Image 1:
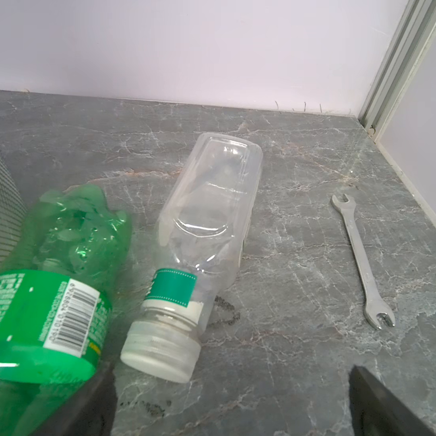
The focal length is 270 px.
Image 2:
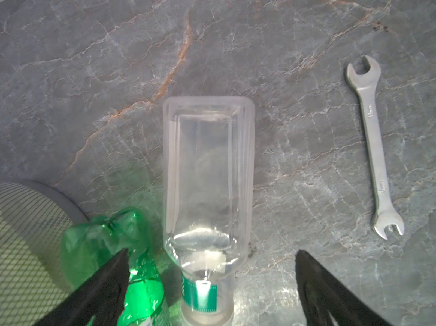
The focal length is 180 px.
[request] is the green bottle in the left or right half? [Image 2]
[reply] left
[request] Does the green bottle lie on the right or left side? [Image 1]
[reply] left
